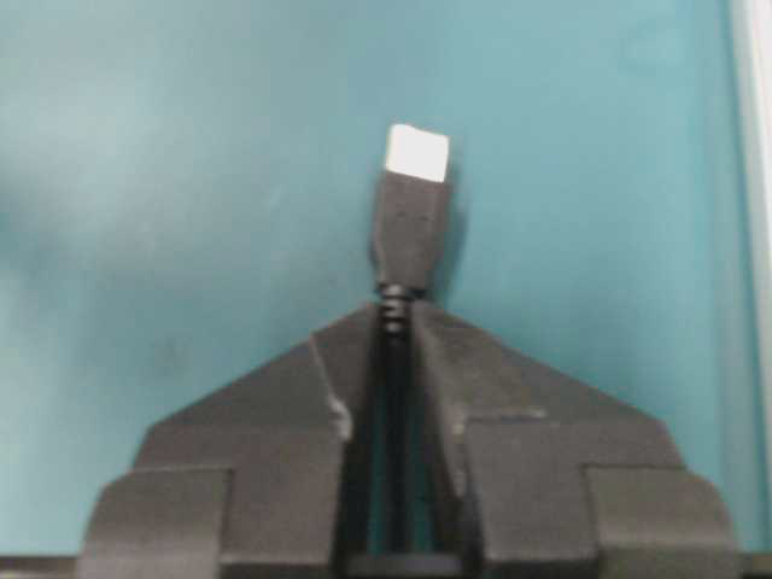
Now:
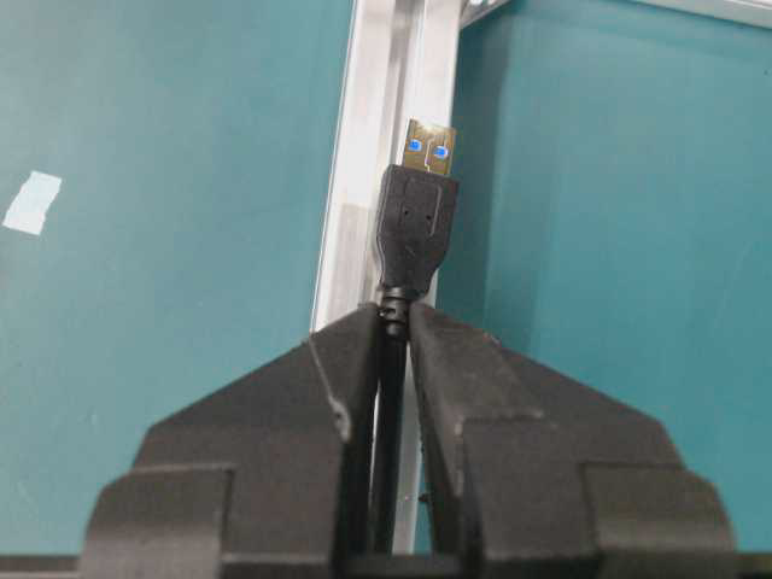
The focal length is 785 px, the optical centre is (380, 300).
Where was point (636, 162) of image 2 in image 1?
out of view
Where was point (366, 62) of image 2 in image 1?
out of view
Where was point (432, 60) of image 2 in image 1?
out of view
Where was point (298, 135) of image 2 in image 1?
[693, 22]
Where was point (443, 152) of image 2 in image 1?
moved
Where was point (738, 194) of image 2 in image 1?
out of view
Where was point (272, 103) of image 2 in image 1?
out of view
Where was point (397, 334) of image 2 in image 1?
moved
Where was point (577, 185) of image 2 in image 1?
out of view
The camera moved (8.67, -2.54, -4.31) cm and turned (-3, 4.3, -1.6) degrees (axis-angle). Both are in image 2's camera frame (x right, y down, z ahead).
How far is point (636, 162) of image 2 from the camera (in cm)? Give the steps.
In image 1: out of view, so can't triangulate
Estimated depth ≈ 24.4 cm
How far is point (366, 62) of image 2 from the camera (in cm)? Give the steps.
In image 1: out of view, so can't triangulate
Estimated depth ≈ 21.3 cm
